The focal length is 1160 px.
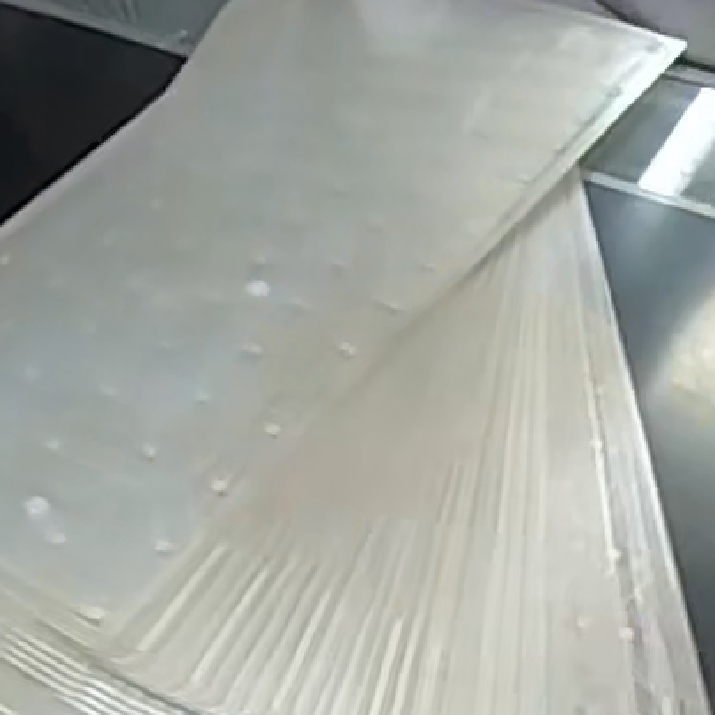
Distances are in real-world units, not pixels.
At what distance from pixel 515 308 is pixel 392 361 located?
38 millimetres

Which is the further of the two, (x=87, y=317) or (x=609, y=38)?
(x=609, y=38)

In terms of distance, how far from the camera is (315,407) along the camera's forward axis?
24.8 cm

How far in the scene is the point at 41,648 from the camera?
20.1 cm

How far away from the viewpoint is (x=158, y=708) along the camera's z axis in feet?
0.64

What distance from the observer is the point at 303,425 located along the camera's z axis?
244mm

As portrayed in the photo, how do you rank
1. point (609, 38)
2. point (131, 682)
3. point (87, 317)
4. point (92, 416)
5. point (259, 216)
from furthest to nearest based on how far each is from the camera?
point (609, 38)
point (259, 216)
point (87, 317)
point (92, 416)
point (131, 682)

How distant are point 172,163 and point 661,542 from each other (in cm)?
16.6

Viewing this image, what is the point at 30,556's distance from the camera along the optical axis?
0.22 meters

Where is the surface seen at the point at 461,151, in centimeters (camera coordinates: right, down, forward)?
(2.8, -5.7, 32.7)

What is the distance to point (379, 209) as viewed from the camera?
302 mm

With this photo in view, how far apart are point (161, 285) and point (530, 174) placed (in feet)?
0.35

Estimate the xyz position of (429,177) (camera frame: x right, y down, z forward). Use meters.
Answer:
(0.019, -0.048, 0.317)

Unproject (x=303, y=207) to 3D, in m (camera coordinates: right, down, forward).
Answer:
(-0.014, -0.039, 0.303)

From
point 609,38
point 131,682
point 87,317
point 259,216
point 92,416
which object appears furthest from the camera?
point 609,38

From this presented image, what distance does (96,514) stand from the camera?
0.738ft

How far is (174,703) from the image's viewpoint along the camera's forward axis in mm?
196

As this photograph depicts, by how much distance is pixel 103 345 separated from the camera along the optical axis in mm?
262

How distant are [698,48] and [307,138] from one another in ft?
0.47

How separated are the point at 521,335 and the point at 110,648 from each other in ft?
0.41

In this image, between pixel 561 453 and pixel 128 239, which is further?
pixel 128 239
